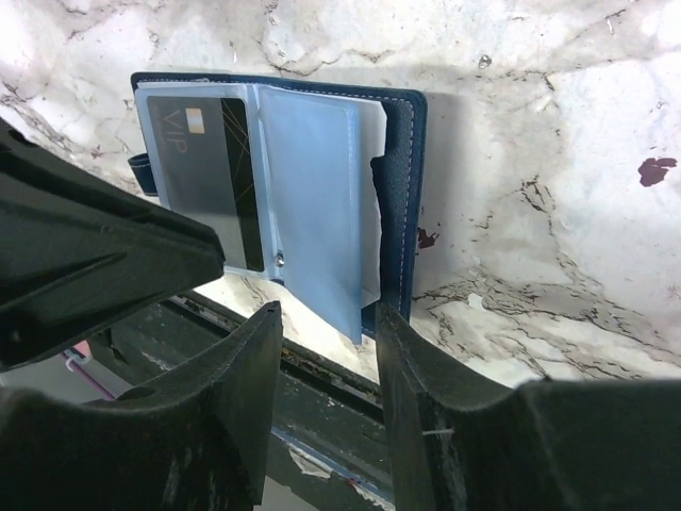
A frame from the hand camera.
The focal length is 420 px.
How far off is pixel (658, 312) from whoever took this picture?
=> 5.5 inches
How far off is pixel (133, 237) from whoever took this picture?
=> 5.8 inches
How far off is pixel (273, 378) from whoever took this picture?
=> 5.1 inches
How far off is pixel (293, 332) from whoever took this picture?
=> 9.5 inches
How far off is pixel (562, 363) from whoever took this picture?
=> 6.5 inches
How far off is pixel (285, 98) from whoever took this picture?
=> 6.0 inches
